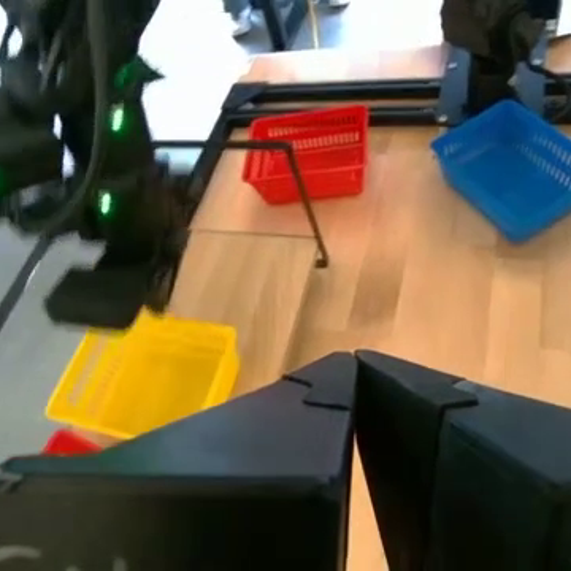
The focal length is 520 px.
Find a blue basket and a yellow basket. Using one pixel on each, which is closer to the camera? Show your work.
Blue basket: at (517, 167), depth ≈ 60.5 cm
Yellow basket: at (151, 373), depth ≈ 51.0 cm
Compare the depths: 51.0 < 60.5
Answer: yellow basket
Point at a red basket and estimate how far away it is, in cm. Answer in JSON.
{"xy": [324, 134], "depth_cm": 65.5}
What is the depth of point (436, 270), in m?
0.564
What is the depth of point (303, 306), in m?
0.576
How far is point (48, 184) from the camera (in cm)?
33.1
